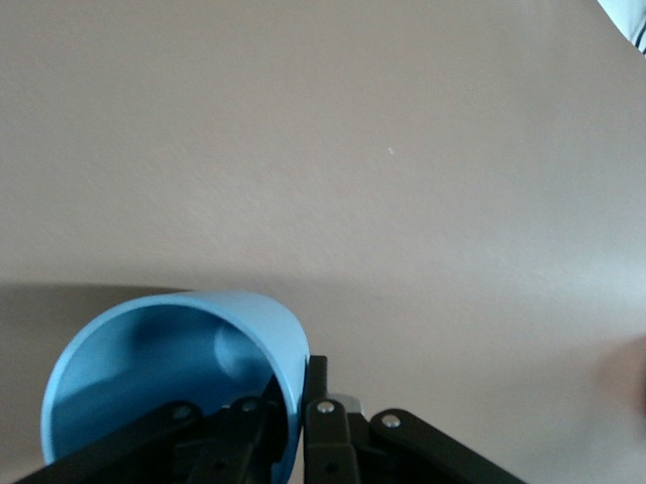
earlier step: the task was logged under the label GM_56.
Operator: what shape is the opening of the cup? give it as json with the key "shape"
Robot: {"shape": "round"}
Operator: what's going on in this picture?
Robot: a black gripper is holding a light blue cup by its side over a plain, pale surface.
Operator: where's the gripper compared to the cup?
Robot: one finger of the gripper is inside the cup and the other is right next to it on the outside.
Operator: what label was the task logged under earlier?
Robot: the task was logged under the label GM_56.
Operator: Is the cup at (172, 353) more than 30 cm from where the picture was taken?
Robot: no
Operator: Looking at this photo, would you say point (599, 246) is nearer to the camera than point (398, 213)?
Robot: no
